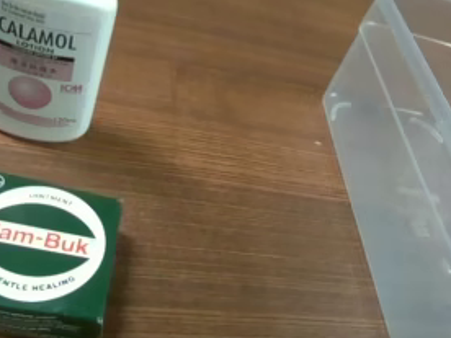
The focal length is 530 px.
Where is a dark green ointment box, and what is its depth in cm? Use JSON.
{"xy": [22, 283], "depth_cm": 20.5}
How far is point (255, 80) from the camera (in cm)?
39.1
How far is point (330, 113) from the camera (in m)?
0.381
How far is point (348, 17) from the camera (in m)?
0.515
